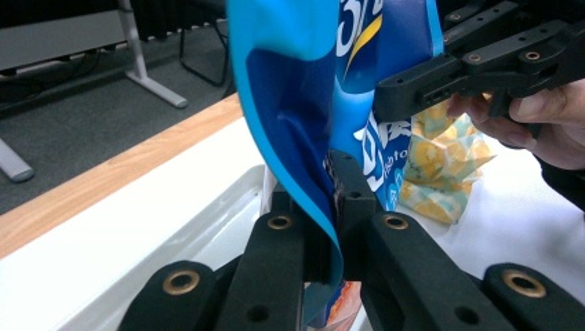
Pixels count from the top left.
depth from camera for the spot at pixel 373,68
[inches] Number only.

5.2

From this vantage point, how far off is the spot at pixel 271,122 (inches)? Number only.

2.6

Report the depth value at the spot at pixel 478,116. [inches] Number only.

7.5

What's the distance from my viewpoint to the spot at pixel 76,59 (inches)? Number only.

71.4

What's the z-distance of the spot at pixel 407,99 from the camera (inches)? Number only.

5.8

